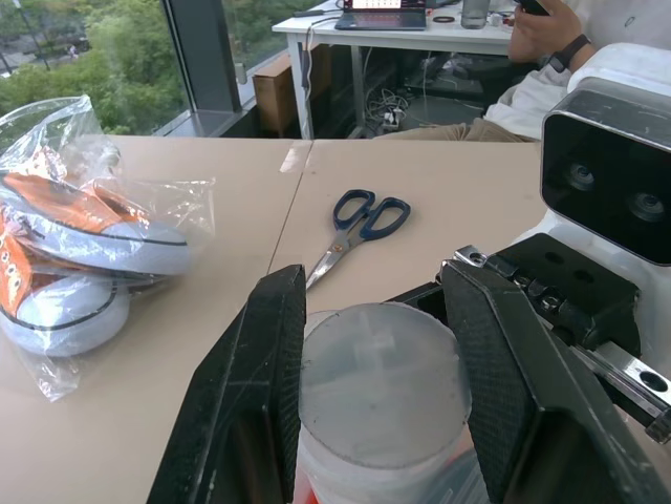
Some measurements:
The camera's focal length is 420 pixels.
Check: the person seen at (546, 41) nearer than 400 millimeters to camera? (Y/N)
N
Give the range difference of the spot at pixel (121, 256) relative to the spot at pixel (579, 111). Give it in millimetres.
by 220 millimeters
how far is it the person seen at (546, 41) to the spot at pixel (629, 218)
Give it in millimetres.
About 965 millimeters, straight-line.
I need the actual distance from the spot at pixel (394, 177) to the spot at pixel (121, 256), not the on-screen one. Give it in millimetres.
My estimate is 328 millimeters.
which is nearer, the spot at pixel (281, 292) or the spot at pixel (629, 218)
The spot at pixel (281, 292), it seems.
Estimate depth: the spot at pixel (394, 177). Give it in millimetres.
Close to 522 millimeters.
Which one is farther, camera-wise: the spot at pixel (640, 326) or the spot at pixel (391, 424)?
Probably the spot at pixel (640, 326).
